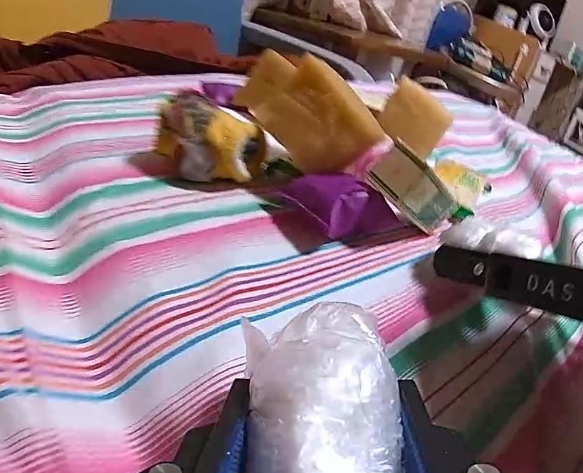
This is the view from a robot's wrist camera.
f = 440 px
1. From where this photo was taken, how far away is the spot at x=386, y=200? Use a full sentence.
The spot at x=386, y=200 is at a depth of 24 cm.
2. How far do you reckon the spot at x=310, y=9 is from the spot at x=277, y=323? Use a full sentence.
The Euclidean distance from the spot at x=310, y=9 to the spot at x=277, y=323 measures 139 cm.
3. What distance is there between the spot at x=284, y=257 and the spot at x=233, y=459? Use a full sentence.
Measured in 3D, the distance from the spot at x=284, y=257 to the spot at x=233, y=459 is 14 cm.
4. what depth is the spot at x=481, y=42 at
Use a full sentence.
The spot at x=481, y=42 sits 209 cm from the camera.
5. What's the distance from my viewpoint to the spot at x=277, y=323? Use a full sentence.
The spot at x=277, y=323 sits 18 cm from the camera.
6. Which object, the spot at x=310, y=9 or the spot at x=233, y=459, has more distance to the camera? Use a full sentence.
Between the spot at x=310, y=9 and the spot at x=233, y=459, the greater distance from the camera belongs to the spot at x=310, y=9.
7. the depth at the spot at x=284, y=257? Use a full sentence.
From the lens, the spot at x=284, y=257 is about 23 cm away.
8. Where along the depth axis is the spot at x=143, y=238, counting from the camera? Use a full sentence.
In this image, the depth of the spot at x=143, y=238 is roughly 22 cm.
